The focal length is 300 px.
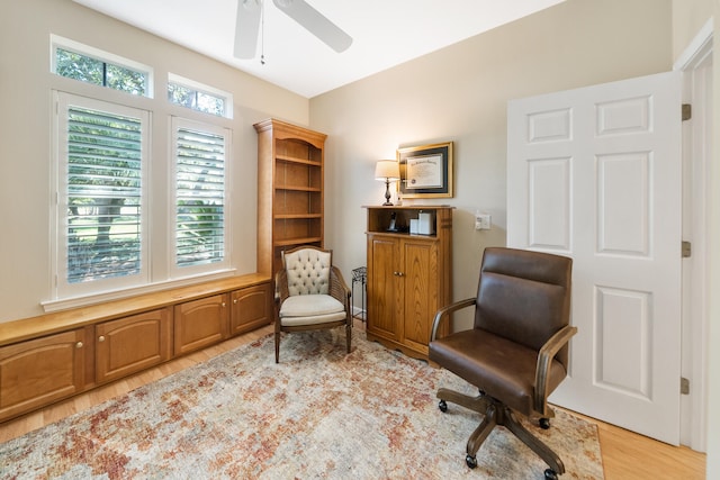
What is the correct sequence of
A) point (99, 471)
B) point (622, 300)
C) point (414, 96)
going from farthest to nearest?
1. point (414, 96)
2. point (622, 300)
3. point (99, 471)

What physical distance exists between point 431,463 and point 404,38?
3.27 metres

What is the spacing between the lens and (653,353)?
1776mm

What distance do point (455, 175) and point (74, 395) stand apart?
138 inches

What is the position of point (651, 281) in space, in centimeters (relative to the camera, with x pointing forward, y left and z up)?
(176, -172, -25)

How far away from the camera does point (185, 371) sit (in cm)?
252

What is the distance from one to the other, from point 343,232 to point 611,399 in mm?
2924

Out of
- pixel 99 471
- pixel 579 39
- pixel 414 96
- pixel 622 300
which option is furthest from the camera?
pixel 414 96

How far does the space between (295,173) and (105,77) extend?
1.98m

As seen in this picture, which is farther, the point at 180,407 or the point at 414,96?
the point at 414,96

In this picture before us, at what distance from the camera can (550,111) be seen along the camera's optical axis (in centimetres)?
205

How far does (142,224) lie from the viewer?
273 centimetres

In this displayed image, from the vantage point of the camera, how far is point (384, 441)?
5.78 ft

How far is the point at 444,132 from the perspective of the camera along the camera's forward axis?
2.91 metres

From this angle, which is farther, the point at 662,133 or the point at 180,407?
the point at 180,407

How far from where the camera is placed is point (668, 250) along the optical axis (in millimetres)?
1707

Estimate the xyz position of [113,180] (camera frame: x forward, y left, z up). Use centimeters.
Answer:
(254, 210, 51)

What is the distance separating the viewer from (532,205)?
2.14 metres

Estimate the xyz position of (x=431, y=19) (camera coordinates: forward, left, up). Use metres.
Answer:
(2.49, -0.59, 1.84)

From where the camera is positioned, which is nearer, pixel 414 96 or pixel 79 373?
pixel 79 373

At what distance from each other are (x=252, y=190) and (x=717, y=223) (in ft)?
12.0

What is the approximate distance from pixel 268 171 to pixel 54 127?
5.75 feet

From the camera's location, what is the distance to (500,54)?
2572mm
